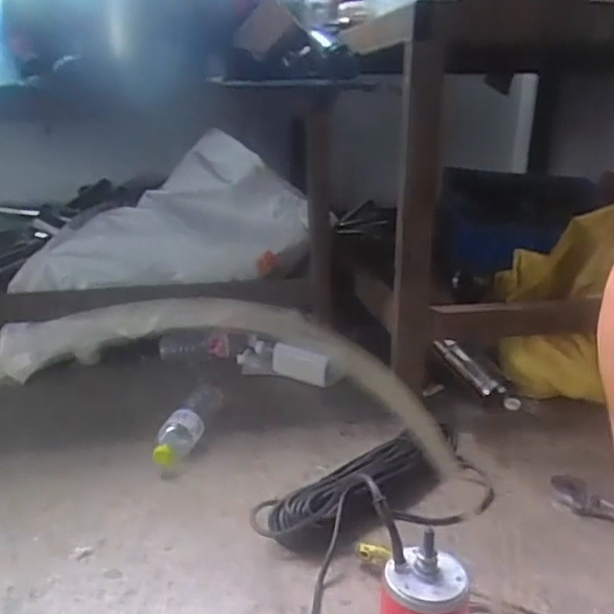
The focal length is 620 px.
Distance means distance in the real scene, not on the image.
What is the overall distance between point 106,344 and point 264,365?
0.354m

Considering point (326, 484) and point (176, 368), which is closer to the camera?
point (326, 484)

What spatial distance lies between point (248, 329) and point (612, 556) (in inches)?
33.02

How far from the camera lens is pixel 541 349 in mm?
1266

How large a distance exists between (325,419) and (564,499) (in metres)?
0.514

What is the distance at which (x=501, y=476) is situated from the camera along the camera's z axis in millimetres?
1053

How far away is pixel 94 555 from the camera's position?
814mm

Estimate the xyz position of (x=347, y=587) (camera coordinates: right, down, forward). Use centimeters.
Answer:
(5.1, 35.5, 77.8)

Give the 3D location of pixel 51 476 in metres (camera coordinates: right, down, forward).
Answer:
(-0.417, 0.277, 0.993)

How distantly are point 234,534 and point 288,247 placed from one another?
73.6 centimetres

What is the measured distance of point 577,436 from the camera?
1.193 m

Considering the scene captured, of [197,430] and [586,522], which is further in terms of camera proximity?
[197,430]

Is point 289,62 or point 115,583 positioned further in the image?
point 289,62

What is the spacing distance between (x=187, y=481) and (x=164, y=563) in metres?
0.187

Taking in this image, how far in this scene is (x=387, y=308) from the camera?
128.1 cm

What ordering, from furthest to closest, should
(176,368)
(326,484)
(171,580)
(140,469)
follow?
(176,368) → (140,469) → (326,484) → (171,580)

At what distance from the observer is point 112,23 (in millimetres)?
1329

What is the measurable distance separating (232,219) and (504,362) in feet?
2.144

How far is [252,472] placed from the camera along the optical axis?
0.998 m

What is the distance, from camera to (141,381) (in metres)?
1.359

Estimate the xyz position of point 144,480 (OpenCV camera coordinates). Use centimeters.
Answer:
(-26.2, 27.9, 98.1)

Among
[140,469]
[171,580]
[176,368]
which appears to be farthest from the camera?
[176,368]

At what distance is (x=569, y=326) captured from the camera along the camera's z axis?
1.228m
